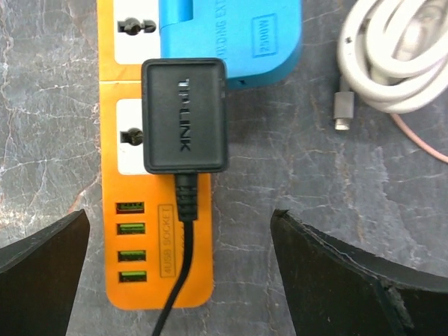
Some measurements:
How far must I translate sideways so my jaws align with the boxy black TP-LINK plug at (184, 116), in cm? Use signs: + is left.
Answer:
-0.2
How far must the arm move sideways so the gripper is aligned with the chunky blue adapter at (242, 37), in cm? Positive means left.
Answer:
-2.3
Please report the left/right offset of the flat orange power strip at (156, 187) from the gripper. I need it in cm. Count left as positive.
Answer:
+1.0
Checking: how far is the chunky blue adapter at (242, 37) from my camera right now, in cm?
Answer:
11.7
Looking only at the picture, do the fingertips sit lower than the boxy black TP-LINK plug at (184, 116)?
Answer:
yes
